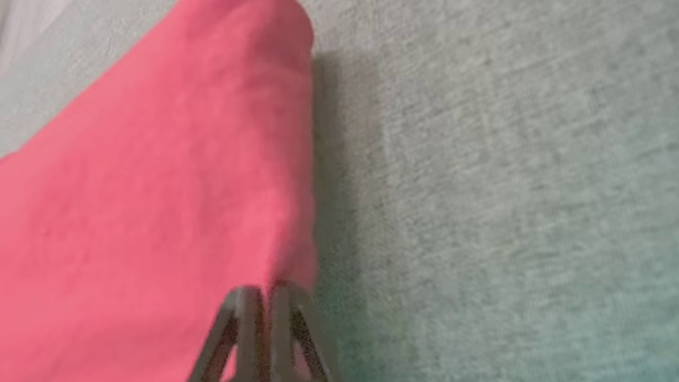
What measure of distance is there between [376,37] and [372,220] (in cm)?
4.2

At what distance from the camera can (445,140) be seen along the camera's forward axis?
11.5cm

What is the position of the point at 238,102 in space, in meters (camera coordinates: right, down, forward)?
(-0.018, -0.016, 0.112)

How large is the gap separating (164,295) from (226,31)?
52 millimetres

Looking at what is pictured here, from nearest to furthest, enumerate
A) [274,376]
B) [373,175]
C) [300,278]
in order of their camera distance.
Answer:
1. [274,376]
2. [300,278]
3. [373,175]

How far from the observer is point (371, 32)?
13.8 cm

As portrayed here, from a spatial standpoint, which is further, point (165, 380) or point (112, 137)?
point (112, 137)

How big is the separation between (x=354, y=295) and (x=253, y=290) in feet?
0.082

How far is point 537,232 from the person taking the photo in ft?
0.320

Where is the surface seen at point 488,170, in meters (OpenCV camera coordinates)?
(0.025, -0.003, 0.107)

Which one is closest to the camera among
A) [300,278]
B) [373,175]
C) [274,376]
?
[274,376]

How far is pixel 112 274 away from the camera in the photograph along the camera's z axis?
111 millimetres

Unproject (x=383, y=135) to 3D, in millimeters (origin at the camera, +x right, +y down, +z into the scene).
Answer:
(8, -11, 124)

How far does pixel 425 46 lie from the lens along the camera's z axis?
0.126 meters

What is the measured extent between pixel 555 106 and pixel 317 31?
66 millimetres

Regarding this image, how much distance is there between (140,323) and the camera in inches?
4.07

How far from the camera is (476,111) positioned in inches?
4.45

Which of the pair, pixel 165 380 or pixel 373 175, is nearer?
pixel 165 380

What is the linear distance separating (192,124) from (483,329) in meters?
0.062

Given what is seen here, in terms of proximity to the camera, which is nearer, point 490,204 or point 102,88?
point 490,204

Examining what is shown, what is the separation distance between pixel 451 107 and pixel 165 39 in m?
0.058

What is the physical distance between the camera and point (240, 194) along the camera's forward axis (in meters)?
0.106

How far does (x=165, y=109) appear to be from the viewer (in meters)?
0.117
